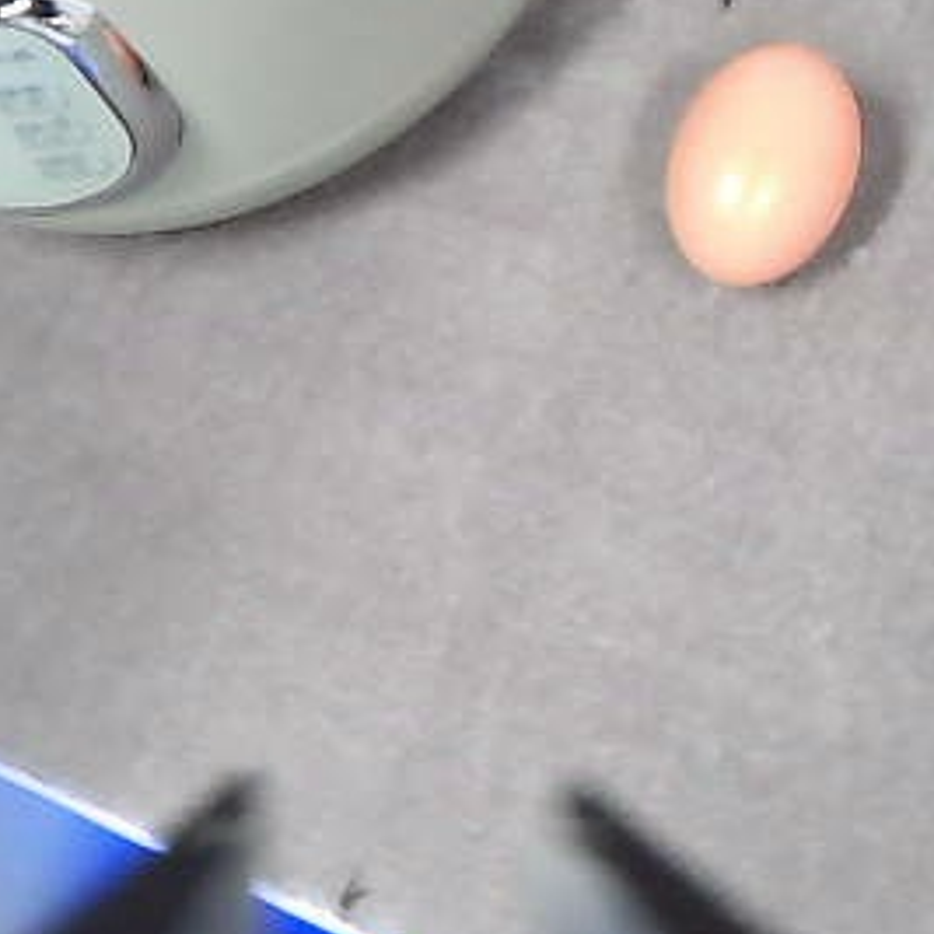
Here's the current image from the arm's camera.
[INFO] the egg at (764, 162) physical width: 4 cm
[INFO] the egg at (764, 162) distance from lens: 36 cm
